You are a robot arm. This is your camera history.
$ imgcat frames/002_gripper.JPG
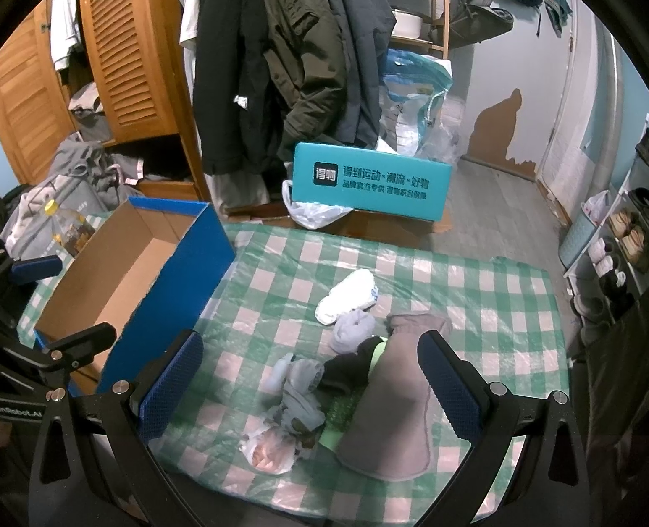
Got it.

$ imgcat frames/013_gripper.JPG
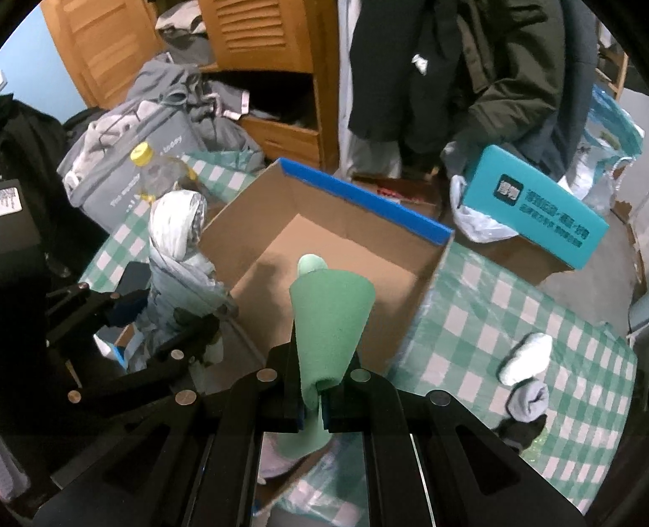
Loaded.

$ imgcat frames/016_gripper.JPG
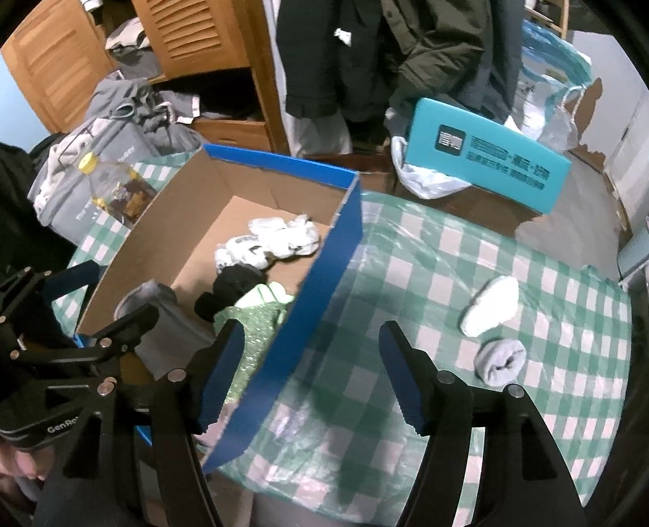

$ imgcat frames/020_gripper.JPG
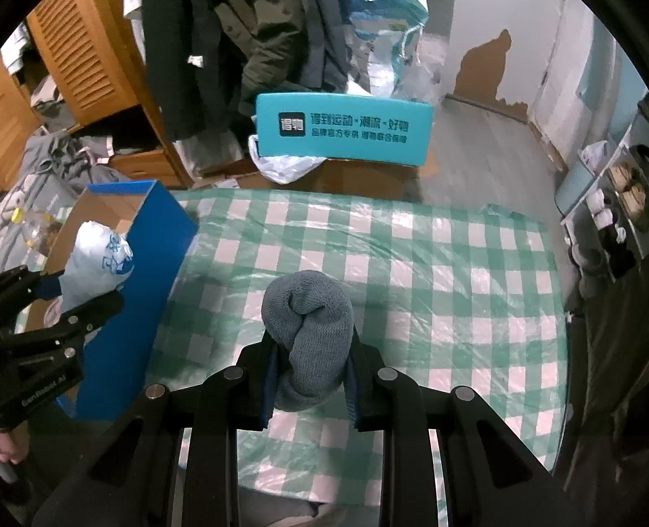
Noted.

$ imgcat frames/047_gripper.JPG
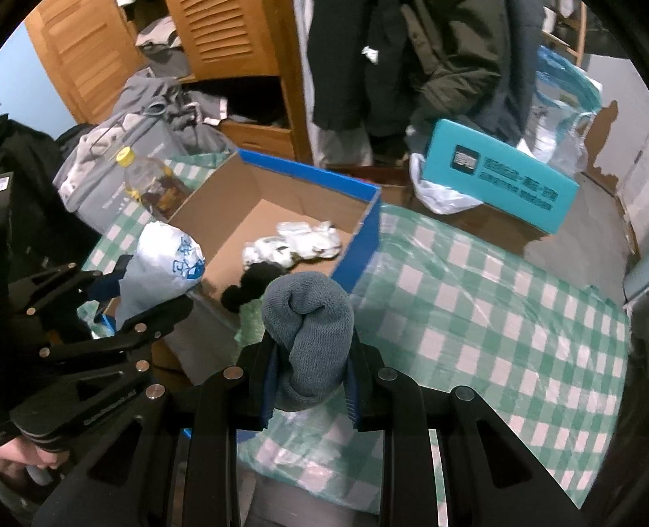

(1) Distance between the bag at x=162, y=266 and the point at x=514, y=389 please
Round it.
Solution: 42 centimeters.
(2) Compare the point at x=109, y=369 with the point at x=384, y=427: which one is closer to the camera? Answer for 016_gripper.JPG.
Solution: The point at x=109, y=369.
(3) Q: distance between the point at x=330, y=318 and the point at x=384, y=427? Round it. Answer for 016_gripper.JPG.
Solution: 14 centimeters.
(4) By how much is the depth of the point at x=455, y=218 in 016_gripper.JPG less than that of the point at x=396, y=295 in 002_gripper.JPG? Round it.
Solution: 5 centimeters.
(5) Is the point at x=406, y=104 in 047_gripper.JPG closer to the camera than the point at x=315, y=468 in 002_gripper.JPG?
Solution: No.
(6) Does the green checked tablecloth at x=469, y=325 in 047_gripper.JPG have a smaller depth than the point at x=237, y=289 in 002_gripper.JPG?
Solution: Yes.
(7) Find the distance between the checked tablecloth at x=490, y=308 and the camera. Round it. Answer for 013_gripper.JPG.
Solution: 30 centimeters.
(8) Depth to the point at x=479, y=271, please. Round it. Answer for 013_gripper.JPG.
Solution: 32 centimeters.
